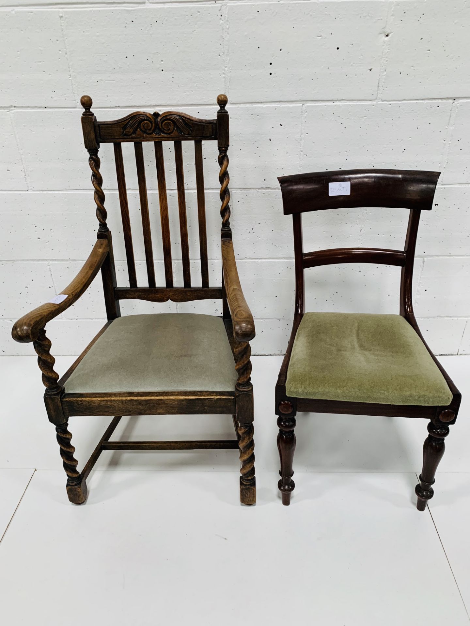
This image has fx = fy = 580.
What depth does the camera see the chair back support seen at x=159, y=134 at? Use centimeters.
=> Looks like 182.0 cm.
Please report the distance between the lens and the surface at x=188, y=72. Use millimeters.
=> Somewhere near 2033 mm.
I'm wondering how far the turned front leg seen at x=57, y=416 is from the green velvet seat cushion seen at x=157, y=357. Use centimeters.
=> Somewhere around 32.4 cm.
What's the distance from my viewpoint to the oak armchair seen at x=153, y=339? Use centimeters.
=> 180.0 cm or so.
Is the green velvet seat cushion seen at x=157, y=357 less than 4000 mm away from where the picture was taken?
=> Yes
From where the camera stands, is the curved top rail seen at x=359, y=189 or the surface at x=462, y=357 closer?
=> The closer one is the curved top rail seen at x=359, y=189.
